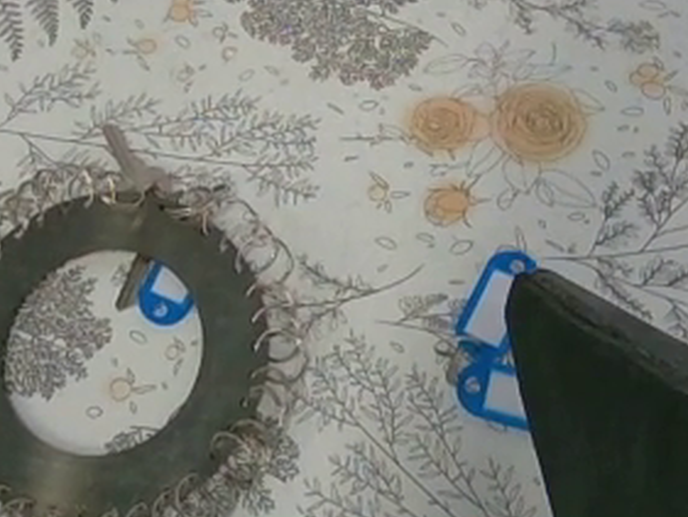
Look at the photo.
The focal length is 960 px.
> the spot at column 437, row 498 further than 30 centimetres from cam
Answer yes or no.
Yes.
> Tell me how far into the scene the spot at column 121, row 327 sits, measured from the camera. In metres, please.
0.400 metres.
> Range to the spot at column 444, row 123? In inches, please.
16.8 inches.
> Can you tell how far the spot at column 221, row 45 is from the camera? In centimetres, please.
45.0 centimetres.
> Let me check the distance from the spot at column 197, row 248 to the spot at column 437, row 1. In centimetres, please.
16.4 centimetres.
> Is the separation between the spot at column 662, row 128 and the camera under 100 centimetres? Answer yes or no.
Yes.
